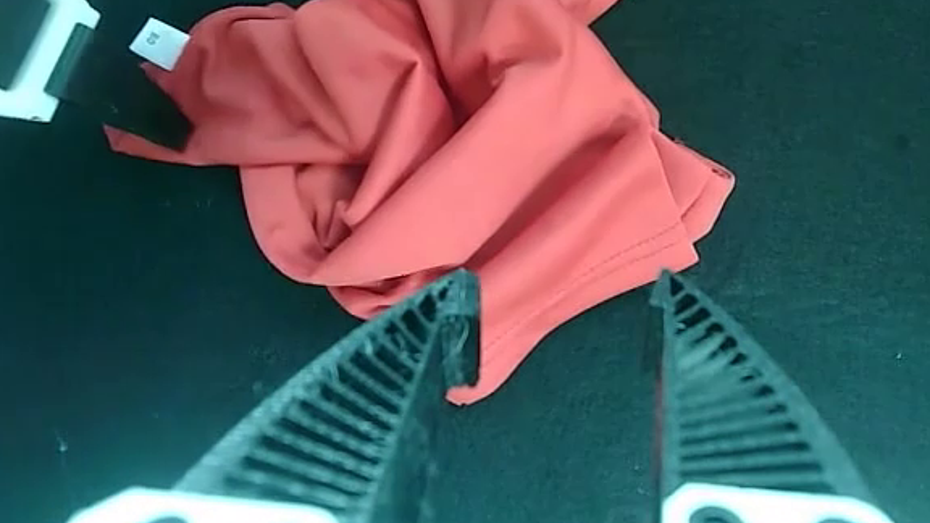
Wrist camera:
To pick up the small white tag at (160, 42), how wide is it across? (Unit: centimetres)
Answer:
It measures about 2 cm.
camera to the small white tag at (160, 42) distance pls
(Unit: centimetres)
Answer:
Roughly 29 cm from the viewpoint.
